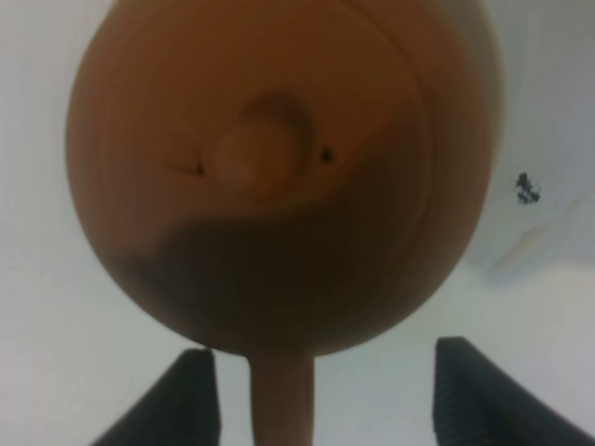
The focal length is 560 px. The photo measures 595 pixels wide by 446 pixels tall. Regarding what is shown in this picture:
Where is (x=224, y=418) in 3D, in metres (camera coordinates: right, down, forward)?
(-0.024, 0.062, 0.183)

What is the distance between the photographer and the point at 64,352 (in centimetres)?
18.0

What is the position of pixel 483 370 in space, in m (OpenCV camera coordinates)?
(0.032, 0.025, 0.099)

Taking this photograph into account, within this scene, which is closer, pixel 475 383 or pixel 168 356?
pixel 475 383

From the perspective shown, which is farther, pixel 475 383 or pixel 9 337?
pixel 9 337

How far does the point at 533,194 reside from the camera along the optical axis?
16.0 centimetres

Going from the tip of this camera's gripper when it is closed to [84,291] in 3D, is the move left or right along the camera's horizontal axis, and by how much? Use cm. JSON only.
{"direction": "left", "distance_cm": 6.9}

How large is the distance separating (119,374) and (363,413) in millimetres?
78

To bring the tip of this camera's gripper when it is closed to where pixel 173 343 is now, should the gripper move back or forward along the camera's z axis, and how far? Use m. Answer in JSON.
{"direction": "forward", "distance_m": 0.057}

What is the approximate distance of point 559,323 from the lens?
0.169 meters

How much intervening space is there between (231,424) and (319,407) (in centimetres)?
2.9

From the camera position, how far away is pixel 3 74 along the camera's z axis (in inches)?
6.33

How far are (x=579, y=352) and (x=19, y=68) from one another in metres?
0.182

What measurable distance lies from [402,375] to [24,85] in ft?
0.458

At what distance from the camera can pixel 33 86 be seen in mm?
161

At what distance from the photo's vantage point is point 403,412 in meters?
0.178

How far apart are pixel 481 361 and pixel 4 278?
14.4 centimetres

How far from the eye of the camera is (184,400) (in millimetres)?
95

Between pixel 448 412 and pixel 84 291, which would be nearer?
pixel 448 412

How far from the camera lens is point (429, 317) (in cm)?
17.1

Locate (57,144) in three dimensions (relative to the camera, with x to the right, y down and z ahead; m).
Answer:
(-0.070, -0.023, 0.165)

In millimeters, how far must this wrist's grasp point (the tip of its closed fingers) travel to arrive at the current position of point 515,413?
46

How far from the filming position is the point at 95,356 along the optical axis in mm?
180

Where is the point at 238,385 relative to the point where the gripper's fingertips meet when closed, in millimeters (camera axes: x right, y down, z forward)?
(-22, 21, 59)
